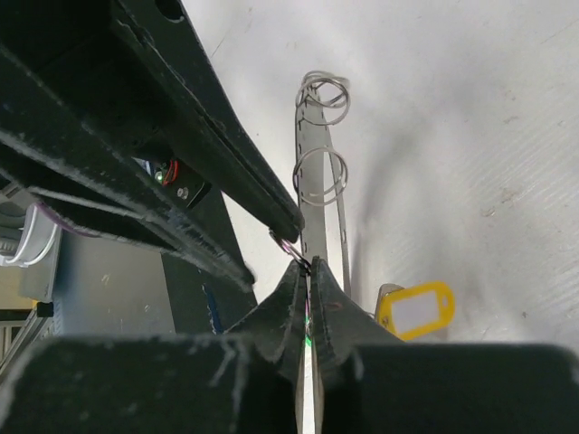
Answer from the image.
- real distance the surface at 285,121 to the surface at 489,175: 18.5 cm.
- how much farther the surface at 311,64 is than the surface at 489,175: 12.2 cm.
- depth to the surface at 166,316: 42.8 cm.
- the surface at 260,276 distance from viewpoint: 33.0 cm.
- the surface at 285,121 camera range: 34.0 cm.
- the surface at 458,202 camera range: 21.7 cm.
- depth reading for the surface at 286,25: 36.6 cm.
